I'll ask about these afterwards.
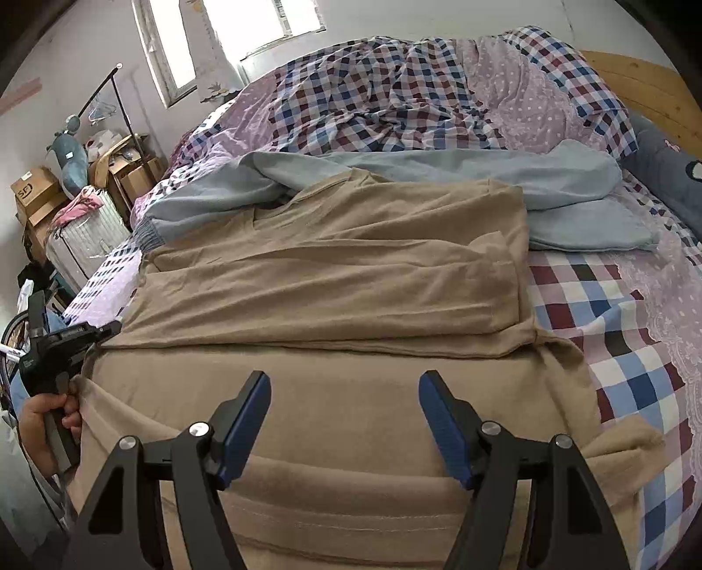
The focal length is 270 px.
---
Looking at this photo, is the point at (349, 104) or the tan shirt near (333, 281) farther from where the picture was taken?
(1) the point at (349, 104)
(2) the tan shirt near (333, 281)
(1) the point at (349, 104)
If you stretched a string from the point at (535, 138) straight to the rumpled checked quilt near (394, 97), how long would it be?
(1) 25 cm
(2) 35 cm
(2) 35 cm
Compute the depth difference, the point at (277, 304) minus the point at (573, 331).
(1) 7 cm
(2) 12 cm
(1) 7 cm
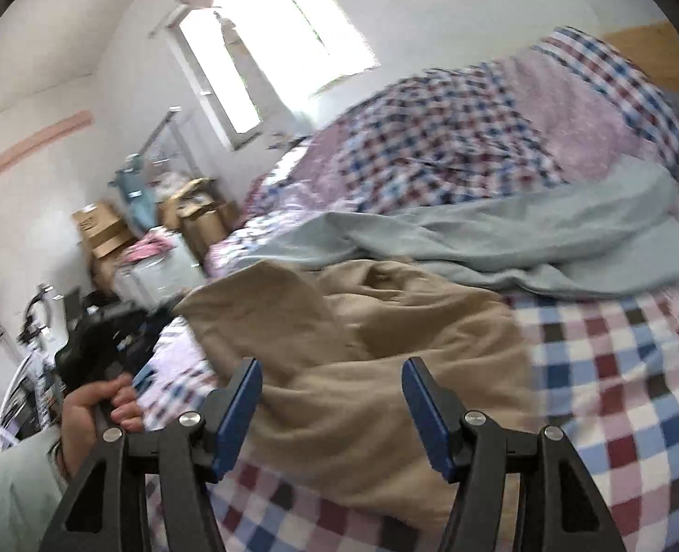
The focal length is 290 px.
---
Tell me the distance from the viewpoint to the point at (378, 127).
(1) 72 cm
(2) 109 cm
(1) 72 cm
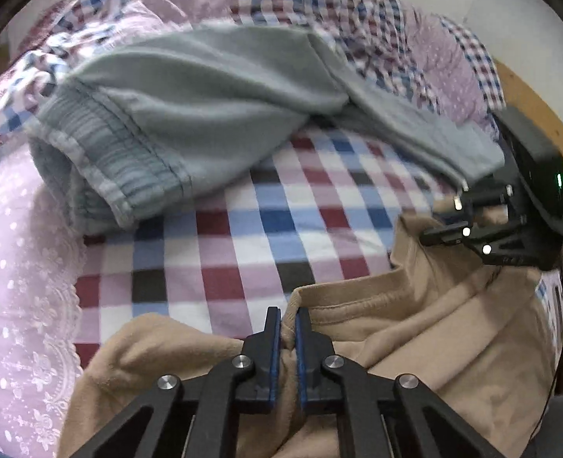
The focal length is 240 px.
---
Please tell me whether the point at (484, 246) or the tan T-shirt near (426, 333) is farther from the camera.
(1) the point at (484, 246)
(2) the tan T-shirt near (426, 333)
(1) the point at (484, 246)
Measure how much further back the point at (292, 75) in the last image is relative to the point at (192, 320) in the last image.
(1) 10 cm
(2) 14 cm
(1) 10 cm
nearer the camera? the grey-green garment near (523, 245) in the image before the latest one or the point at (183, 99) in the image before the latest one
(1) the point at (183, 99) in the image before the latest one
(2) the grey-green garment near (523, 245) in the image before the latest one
(2) the grey-green garment near (523, 245) in the image before the latest one
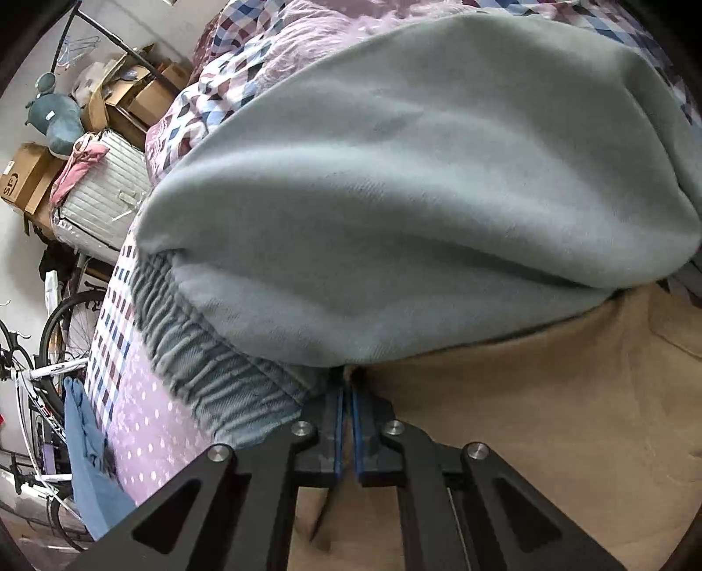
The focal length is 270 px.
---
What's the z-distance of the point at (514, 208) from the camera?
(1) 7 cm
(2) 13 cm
(1) 7 cm
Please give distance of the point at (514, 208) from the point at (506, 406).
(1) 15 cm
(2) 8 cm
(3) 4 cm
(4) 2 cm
(2) 8 cm
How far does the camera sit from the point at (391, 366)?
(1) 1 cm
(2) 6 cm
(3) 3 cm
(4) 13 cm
(4) 13 cm
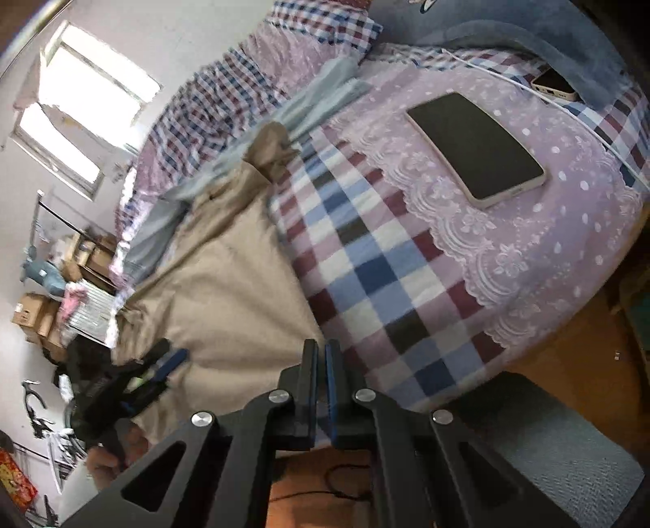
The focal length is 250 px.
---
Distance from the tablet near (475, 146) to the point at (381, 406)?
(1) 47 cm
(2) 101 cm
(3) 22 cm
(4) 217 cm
(3) 22 cm
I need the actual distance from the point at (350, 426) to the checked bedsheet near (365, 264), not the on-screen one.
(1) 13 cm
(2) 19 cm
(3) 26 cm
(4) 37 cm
(1) 13 cm
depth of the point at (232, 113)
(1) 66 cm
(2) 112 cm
(1) 66 cm
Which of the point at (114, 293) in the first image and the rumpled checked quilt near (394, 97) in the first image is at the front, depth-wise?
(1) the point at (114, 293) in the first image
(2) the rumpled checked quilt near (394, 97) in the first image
(1) the point at (114, 293) in the first image
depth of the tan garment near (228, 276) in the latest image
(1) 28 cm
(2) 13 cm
(1) 28 cm
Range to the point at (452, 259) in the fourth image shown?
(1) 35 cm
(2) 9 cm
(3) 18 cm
(2) 9 cm
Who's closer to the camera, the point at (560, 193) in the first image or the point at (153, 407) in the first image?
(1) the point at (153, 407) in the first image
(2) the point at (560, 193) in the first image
(1) the point at (153, 407) in the first image
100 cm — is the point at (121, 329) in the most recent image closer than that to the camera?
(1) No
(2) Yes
(2) Yes
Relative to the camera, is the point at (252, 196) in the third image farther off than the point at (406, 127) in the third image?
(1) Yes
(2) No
(2) No
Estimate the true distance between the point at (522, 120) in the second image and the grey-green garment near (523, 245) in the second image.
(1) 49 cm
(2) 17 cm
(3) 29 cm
(1) 49 cm
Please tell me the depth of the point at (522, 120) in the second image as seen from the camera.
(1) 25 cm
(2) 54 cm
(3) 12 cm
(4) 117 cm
(2) 54 cm
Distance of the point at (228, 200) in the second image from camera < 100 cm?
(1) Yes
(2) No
(2) No
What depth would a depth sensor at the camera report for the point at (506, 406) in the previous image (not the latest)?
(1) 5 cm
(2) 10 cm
(2) 10 cm
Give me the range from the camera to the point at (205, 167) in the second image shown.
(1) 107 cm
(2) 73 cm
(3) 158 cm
(3) 158 cm
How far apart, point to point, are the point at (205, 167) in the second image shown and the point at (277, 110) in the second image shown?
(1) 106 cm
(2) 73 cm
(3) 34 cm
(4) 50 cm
(2) 73 cm
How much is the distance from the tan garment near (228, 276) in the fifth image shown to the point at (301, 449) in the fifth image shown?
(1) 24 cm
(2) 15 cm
(1) 24 cm
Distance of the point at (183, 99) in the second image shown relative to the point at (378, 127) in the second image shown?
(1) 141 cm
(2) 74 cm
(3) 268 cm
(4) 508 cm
(1) 141 cm
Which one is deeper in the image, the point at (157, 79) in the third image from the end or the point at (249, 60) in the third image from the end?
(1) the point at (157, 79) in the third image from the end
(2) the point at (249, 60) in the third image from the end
(2) the point at (249, 60) in the third image from the end
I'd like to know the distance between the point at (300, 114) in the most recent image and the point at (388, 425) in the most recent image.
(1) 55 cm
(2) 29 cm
(1) 55 cm
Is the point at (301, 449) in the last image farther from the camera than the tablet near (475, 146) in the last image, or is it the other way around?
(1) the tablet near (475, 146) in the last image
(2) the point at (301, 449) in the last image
(1) the tablet near (475, 146) in the last image
